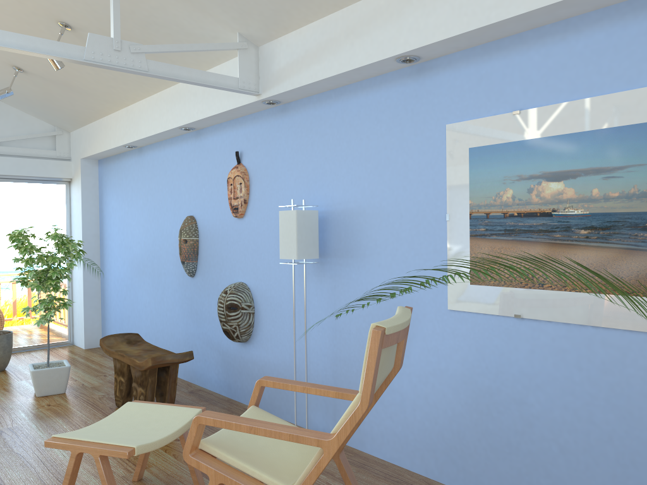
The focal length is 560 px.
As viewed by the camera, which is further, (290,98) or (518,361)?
(290,98)

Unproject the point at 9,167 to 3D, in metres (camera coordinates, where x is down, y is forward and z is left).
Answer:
(-0.84, 6.23, 3.49)

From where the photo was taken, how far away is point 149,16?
372 centimetres

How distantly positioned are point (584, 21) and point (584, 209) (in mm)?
777

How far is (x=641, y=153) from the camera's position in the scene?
2.15 m

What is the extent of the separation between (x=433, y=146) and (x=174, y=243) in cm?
301

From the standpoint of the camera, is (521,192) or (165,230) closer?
(521,192)

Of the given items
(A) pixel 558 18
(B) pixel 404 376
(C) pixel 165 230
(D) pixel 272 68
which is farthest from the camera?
(C) pixel 165 230

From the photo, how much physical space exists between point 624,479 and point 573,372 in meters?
0.44

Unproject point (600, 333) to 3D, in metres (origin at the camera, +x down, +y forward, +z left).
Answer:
(0.37, 2.29, -1.13)

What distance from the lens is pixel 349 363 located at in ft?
11.2

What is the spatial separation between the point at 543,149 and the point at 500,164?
21 centimetres

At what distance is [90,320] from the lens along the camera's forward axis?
257 inches

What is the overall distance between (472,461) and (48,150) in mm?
5872

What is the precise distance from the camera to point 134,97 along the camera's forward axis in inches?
202

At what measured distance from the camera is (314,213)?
347cm

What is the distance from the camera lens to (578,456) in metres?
2.37

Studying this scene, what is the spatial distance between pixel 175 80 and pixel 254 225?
123cm

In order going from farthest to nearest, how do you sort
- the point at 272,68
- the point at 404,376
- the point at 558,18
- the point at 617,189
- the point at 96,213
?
the point at 96,213, the point at 272,68, the point at 404,376, the point at 558,18, the point at 617,189

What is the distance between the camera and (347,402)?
3.44 meters

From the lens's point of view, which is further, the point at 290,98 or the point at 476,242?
the point at 290,98

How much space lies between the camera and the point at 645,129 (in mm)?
2139

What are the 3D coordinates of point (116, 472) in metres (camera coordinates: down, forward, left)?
(1.27, 3.10, 1.15)
